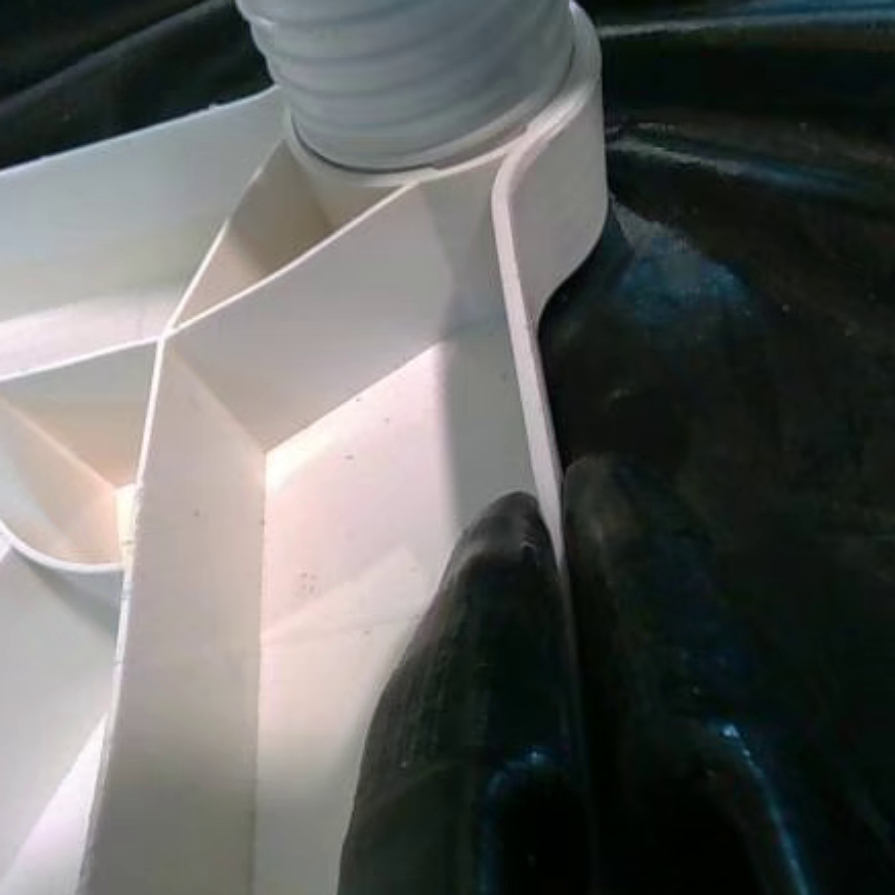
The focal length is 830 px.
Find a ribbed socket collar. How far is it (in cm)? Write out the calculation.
Pixel: (410, 39)
Opposite edges: (269, 70), (571, 29)
Size in pixels = √((571 − 269)² + (70 − 29)²) = 305 px
Physical size ≈ 4.9 cm
Depth = focal length × physical size ÷ size in pixels = 830 × 4.9 ÷ 305 = 13.3 cm
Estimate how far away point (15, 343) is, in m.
0.21
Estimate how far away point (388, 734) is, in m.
0.07
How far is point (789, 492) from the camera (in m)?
0.12
